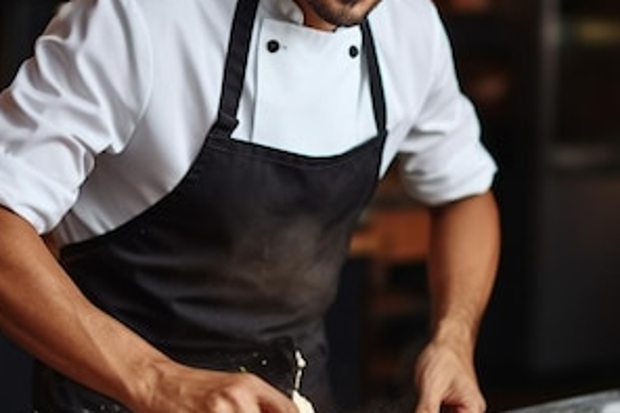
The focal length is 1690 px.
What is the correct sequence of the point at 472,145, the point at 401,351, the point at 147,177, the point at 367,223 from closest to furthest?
1. the point at 147,177
2. the point at 472,145
3. the point at 367,223
4. the point at 401,351

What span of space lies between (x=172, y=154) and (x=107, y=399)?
1.34 ft

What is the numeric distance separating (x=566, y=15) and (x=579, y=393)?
1643 mm

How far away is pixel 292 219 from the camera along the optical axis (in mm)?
2817

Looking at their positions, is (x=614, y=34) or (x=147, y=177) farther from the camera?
(x=614, y=34)

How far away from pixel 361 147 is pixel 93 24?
0.56 metres

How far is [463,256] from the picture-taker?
10.1ft

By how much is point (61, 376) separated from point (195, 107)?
1.59 ft

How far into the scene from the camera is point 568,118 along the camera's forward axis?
7.41m

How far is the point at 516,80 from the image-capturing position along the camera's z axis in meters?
7.31

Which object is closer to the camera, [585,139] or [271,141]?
[271,141]

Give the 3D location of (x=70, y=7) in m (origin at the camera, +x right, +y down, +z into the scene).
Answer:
(-0.37, -0.30, 2.62)

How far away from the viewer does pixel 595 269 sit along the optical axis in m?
7.51

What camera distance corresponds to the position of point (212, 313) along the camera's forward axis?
2.79m

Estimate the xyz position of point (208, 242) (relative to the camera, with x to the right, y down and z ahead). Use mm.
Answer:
(-164, 58, 2765)

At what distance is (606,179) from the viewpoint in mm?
7514

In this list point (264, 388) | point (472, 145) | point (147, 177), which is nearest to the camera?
point (264, 388)

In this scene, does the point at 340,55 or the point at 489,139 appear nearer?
the point at 340,55

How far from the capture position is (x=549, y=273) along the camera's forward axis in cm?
733

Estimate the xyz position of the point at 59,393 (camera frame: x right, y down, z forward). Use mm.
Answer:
(-402, 300, 2755)

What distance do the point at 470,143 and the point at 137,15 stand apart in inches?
32.5

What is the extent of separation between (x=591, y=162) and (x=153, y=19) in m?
5.01

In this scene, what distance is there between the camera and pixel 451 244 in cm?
312
